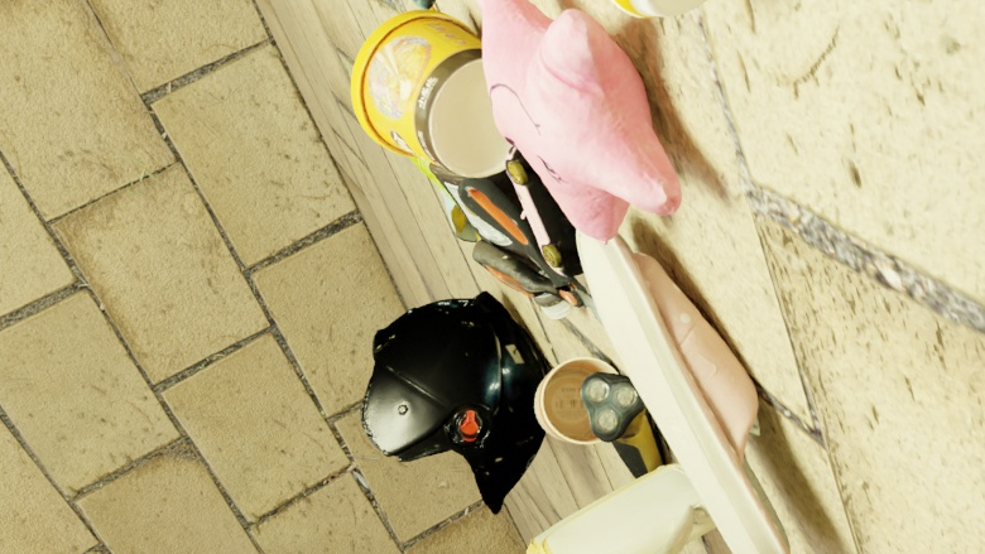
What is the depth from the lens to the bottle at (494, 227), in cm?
103.4
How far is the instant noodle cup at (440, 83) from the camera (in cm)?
89.7
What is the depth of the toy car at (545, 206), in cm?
85.8
